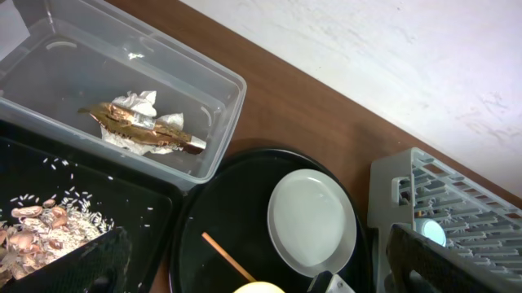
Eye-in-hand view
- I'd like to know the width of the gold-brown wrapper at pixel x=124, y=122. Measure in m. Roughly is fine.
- Just about 0.04 m.
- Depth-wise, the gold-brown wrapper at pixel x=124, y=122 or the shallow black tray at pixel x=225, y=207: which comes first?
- The gold-brown wrapper, it seems.
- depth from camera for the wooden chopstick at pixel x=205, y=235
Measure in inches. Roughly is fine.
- 16 in or so.
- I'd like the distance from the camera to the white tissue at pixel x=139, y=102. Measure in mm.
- Approximately 382 mm.
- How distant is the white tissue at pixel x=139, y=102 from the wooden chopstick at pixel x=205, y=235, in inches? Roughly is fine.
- About 9 in, straight-line.
